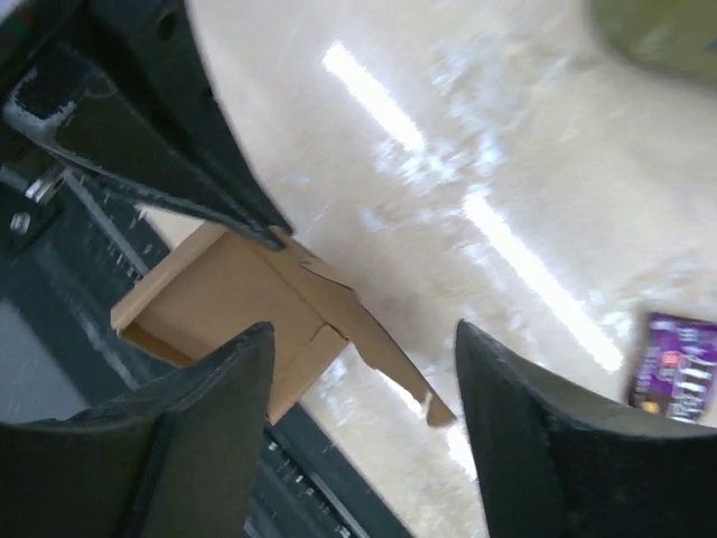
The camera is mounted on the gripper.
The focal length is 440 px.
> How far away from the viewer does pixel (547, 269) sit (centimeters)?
32
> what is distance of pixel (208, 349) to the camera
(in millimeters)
269
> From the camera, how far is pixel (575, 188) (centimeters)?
32
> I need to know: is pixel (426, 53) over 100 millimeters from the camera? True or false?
true
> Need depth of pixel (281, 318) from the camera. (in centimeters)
30
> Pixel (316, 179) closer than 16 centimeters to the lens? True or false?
false
